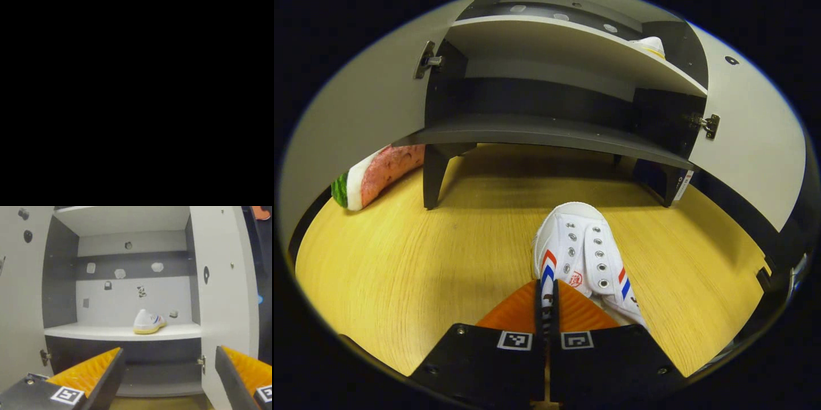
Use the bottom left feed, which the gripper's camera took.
Is the point at (181, 207) less than 100 centimetres from the camera? Answer yes or no.
Answer: yes
Compute the depth difference, the point at (265, 255) minus the point at (143, 316). Round it.
Answer: 31 centimetres
Depth check: which is nearer the camera, the point at (56, 324) or the point at (260, 249)?
Answer: the point at (56, 324)
